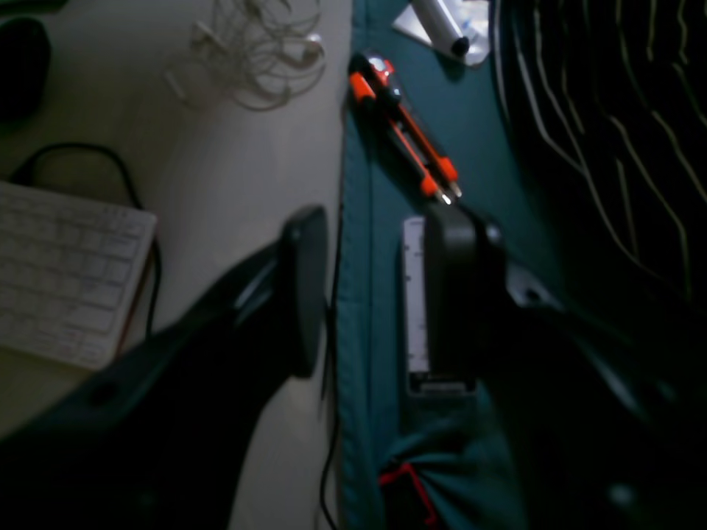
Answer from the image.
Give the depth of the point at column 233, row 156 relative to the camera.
Somewhere near 34.8 centimetres.

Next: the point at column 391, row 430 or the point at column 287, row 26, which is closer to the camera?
Pretty sure it's the point at column 391, row 430.

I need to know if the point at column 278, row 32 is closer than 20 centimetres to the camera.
No

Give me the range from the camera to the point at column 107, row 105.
That's 38.2 centimetres.

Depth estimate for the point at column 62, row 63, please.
Its depth is about 40.6 centimetres.

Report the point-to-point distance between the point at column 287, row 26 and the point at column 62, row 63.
Best guess: 21.9 centimetres.

